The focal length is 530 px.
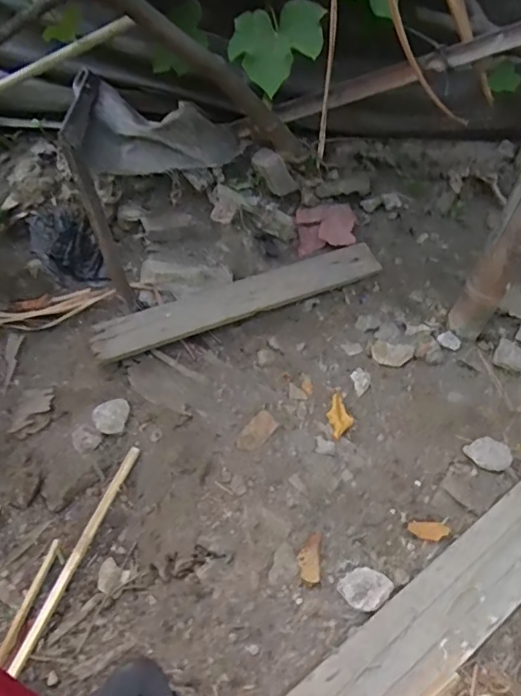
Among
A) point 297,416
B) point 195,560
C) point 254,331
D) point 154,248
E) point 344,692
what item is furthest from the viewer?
point 154,248

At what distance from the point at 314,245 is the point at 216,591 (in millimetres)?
724

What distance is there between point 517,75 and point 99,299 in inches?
37.11

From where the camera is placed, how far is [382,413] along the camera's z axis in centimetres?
92.0

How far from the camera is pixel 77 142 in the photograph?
1.169m

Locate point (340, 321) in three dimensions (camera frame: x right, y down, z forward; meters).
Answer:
(0.159, -0.052, 1.042)

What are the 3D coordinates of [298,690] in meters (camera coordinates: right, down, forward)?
(0.049, 0.437, 0.675)

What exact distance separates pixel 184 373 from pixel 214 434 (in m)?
0.153

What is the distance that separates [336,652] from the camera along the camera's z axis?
701mm

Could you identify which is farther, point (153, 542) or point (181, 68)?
point (181, 68)

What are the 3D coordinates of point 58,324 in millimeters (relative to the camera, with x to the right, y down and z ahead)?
(-418, -48, 1094)

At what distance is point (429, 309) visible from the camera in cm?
102.4

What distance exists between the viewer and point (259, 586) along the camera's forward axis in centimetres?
77.4

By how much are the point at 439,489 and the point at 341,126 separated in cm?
82.6

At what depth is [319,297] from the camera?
107.5cm

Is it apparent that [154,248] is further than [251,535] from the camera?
Yes

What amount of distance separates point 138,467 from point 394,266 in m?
0.652

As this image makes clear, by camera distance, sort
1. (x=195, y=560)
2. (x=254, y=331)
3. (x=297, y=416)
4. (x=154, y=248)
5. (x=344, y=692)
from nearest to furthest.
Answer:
(x=344, y=692)
(x=195, y=560)
(x=297, y=416)
(x=254, y=331)
(x=154, y=248)

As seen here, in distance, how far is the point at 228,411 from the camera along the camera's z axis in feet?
3.059

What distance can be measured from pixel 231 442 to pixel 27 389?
0.411 m

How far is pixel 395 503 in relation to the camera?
2.731ft

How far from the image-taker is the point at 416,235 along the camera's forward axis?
115.6 centimetres
